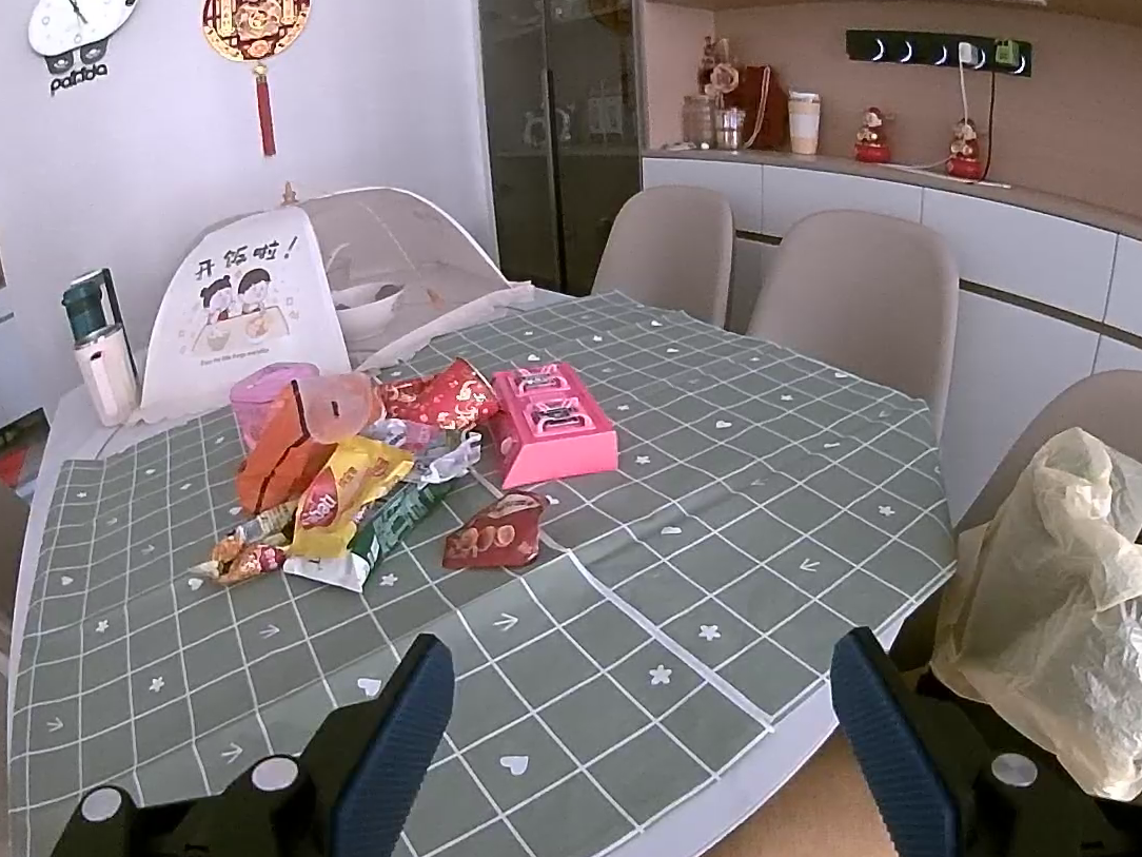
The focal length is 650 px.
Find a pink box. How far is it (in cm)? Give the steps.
Location: (548, 426)
Opposite edges: (505, 427), (607, 417)
Size in the image = √((607 − 505)² + (427 − 417)²) = 102 px
Actual size ≈ 9.0 cm
Depth = focal length × actual size / size in the image = 650 × 9.0 / 102 = 57.4 cm
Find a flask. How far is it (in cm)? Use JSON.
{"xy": [98, 349], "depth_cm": 65.6}
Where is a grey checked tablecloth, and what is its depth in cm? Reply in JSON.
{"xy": [603, 571], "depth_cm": 44.8}
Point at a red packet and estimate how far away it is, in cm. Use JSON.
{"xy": [494, 534], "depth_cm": 45.9}
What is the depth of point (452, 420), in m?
0.560
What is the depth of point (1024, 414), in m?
1.143
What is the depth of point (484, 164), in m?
2.170
